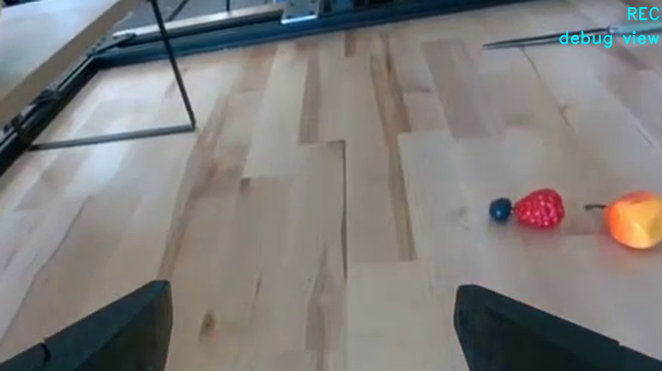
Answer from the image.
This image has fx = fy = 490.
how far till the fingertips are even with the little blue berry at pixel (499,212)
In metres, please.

0.188

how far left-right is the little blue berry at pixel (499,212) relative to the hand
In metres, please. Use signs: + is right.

0.131

